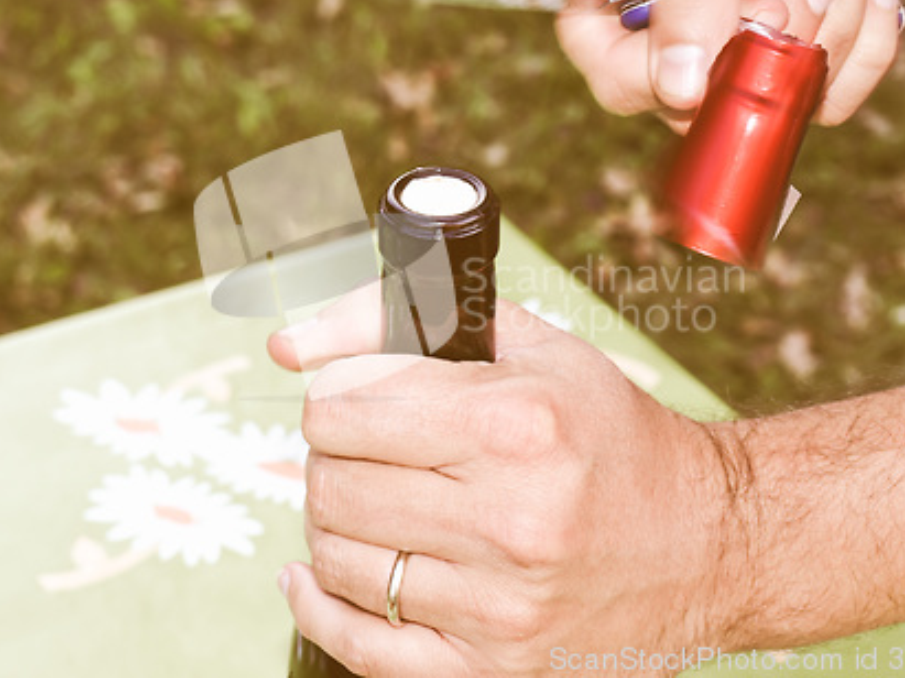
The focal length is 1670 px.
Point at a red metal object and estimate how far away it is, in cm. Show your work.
Pixel: (743, 146)
Endpoints: (703, 252), (782, 34)
Apparent size = √((782 − 703)² + (252 − 34)²) = 232 px
Actual size ≈ 5.9 cm
Distance = focal length × actual size / apparent size = 1670 × 5.9 / 232 = 42.5 cm
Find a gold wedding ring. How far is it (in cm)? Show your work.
Pixel: (395, 591)
Endpoints: (393, 626), (401, 551)
Apparent size = √((401 − 393)² + (626 − 551)²) = 75 px
Actual size ≈ 2.0 cm
Distance = focal length × actual size / apparent size = 1670 × 2.0 / 75 = 44.5 cm
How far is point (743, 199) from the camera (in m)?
0.423
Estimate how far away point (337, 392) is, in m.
0.433
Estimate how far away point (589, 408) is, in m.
0.436
